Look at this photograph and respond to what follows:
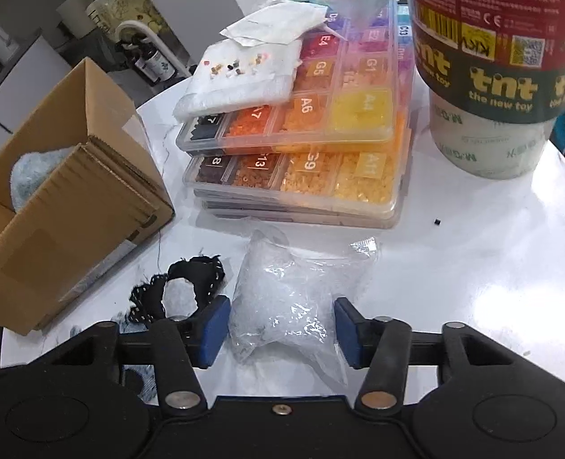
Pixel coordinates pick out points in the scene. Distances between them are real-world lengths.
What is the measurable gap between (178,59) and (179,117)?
2.995 ft

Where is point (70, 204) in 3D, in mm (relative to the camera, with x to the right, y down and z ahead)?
(-132, -15, 177)

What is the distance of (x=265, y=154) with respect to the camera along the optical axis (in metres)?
0.18

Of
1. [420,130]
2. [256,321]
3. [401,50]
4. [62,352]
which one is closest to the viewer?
[62,352]

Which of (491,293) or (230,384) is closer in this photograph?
(491,293)

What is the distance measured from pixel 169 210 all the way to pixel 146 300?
6.9 cm

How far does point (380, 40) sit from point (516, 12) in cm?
10.1

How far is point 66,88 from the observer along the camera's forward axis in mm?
247

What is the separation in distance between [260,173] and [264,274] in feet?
0.20

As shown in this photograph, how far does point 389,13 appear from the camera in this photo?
17.9 cm

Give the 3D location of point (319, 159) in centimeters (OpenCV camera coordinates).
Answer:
(1.9, -3.5, 16.5)

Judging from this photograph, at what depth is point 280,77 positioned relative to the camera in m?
0.17

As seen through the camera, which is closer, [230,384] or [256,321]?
[256,321]

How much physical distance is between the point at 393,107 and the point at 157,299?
0.577ft

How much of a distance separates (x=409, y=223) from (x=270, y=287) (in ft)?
0.29

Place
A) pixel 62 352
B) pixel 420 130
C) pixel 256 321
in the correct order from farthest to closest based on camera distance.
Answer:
pixel 420 130 > pixel 256 321 > pixel 62 352

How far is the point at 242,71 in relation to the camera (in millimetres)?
187

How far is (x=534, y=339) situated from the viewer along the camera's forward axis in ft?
0.42

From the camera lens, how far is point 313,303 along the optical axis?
14.1 centimetres

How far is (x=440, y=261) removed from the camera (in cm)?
16.5

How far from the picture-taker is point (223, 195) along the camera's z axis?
0.20 metres

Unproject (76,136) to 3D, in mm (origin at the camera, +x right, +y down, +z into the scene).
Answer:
(-212, -95, 287)

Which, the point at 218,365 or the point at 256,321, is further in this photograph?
the point at 218,365
